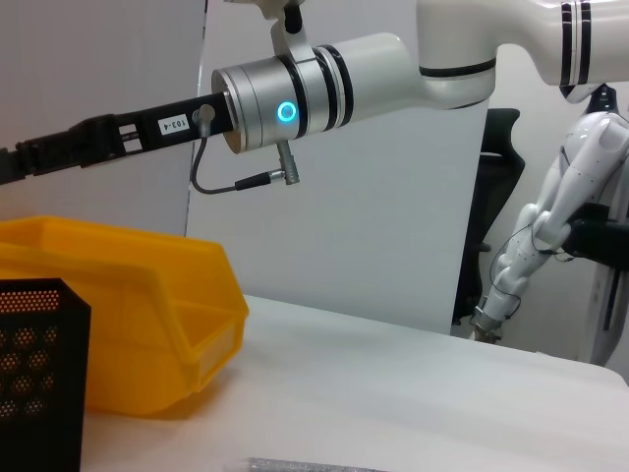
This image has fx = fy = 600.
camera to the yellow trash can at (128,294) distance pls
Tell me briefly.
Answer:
Approximately 0.435 metres.
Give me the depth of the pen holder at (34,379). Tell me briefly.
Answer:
Its depth is about 0.348 metres.
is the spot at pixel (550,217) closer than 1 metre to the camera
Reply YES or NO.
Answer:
NO
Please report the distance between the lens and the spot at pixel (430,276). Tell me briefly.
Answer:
Estimated at 0.826 metres.
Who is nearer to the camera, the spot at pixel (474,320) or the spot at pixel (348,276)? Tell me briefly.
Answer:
Pretty sure it's the spot at pixel (348,276).
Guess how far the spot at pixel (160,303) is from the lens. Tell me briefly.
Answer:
Looks like 0.428 metres.
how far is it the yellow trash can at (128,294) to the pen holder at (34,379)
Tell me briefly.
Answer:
Around 0.099 metres, point to point.
